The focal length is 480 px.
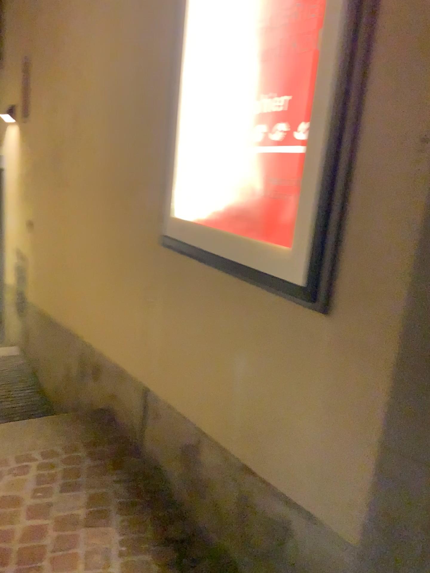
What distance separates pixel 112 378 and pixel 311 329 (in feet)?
5.43

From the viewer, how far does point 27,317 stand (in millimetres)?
4703

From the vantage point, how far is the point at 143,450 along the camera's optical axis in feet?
7.45

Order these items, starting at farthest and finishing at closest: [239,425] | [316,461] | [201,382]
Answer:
[201,382] > [239,425] > [316,461]

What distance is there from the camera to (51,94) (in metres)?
3.75

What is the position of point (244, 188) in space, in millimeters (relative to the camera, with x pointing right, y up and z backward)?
(102, 314, -1617)

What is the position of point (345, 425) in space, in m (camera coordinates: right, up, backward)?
(0.31, -0.34, -1.11)

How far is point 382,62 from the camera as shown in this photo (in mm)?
994

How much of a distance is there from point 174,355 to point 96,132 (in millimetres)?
1570

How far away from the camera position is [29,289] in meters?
4.64

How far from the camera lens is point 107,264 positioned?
2.67 m

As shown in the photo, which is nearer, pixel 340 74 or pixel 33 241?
pixel 340 74

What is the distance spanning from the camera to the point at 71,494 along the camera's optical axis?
6.42ft

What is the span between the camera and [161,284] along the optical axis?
2.02 meters

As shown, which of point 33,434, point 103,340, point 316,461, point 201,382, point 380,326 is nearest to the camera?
point 380,326

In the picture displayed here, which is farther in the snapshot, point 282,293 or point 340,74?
point 282,293

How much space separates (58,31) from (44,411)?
301cm

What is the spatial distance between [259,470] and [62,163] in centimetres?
281

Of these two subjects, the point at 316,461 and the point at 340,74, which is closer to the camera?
the point at 340,74

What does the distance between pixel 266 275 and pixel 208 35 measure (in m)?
1.04

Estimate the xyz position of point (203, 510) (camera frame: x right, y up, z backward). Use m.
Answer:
(-0.04, -0.84, -1.73)

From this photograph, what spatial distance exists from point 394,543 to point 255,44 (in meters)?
1.45

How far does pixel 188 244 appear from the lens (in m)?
1.71
